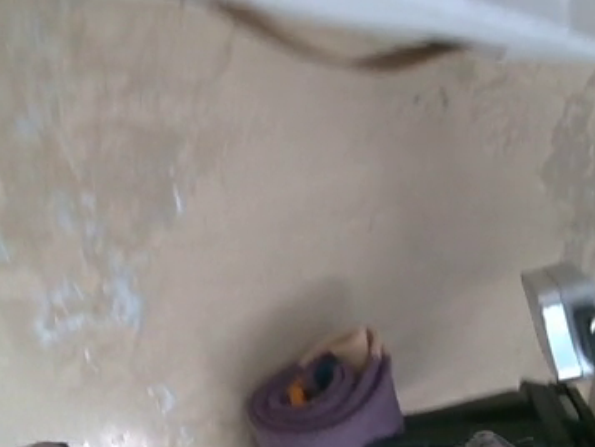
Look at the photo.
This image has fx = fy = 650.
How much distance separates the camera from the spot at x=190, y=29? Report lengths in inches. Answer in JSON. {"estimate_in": 9.7}
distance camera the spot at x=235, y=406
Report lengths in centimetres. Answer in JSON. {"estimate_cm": 28.3}
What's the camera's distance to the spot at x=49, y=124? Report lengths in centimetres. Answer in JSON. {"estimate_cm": 21.0}
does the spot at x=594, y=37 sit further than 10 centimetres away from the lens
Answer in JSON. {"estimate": true}
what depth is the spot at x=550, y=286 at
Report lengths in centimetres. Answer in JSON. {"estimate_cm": 26.6}
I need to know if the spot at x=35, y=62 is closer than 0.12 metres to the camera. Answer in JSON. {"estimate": false}
